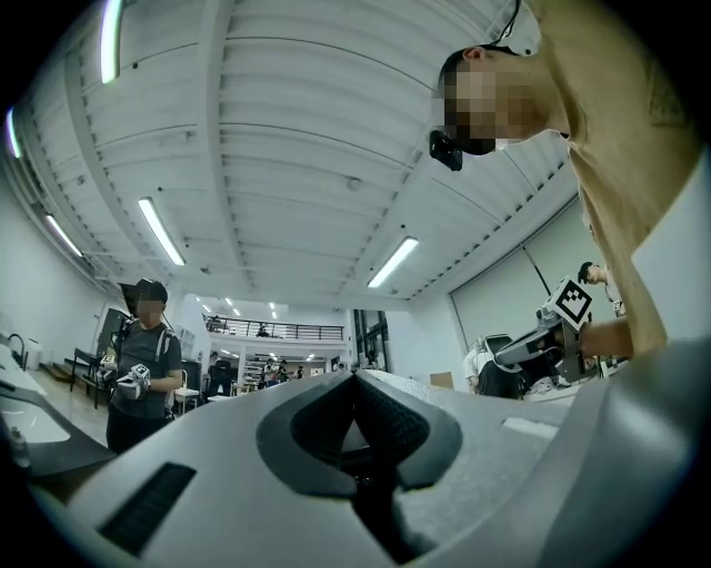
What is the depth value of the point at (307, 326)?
~5.25 m
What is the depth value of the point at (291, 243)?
~2.49 m
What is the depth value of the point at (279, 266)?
~2.96 m
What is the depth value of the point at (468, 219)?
~2.26 m
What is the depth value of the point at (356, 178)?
~1.68 m
